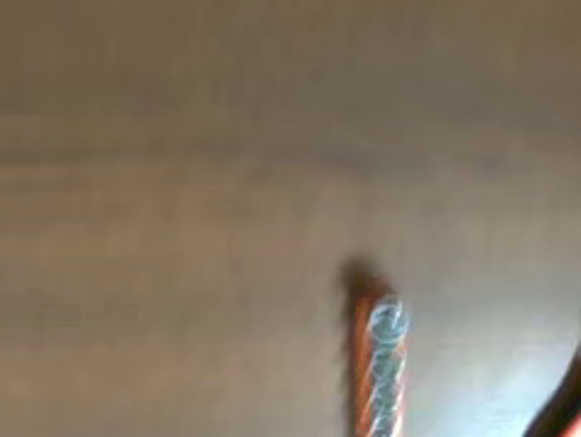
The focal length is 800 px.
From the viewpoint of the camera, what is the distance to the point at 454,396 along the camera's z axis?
1.096ft

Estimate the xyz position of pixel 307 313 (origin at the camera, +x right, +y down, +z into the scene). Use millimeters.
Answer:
(7, 39, 324)

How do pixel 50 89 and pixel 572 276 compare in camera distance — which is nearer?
pixel 50 89

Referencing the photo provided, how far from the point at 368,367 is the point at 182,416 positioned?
0.08 meters

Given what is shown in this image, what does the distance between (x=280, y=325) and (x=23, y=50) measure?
0.14 m

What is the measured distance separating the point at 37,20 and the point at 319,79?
0.352 feet

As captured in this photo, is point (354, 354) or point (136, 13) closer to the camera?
point (136, 13)

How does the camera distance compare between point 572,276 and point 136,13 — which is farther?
point 572,276

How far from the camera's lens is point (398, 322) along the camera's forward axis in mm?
309

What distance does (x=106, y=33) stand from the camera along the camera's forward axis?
30.1 centimetres

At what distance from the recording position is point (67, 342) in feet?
1.05

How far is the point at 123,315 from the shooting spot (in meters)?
0.32

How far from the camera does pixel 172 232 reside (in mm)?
315

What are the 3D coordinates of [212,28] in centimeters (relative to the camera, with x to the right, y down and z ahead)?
(-2.9, -7.1, 30.3)

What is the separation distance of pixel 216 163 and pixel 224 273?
0.04m

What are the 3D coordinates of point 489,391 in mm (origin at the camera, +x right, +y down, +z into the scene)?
(85, 74, 335)

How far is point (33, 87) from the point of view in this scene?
0.30 m

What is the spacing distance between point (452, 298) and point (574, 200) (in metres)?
0.06

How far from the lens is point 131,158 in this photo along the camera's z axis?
0.31 m

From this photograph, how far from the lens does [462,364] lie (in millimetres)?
332
